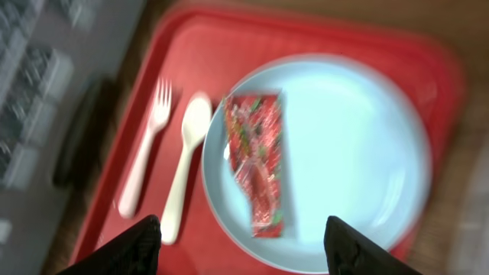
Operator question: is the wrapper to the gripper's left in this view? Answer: No.
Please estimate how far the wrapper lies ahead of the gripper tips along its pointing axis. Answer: 0.138 meters or so.
